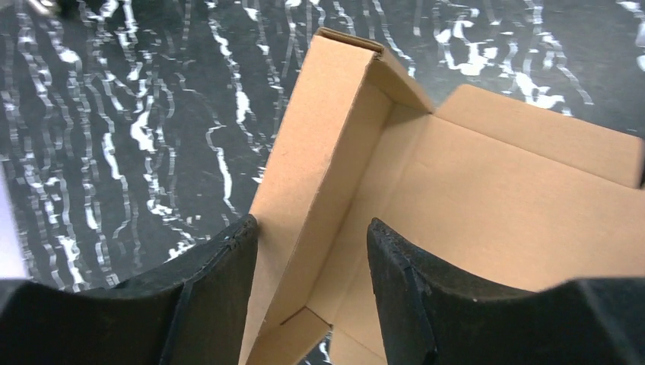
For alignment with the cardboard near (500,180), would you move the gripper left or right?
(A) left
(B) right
(B)
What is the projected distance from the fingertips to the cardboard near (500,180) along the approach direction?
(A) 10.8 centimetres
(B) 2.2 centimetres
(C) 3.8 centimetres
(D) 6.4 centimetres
(D)
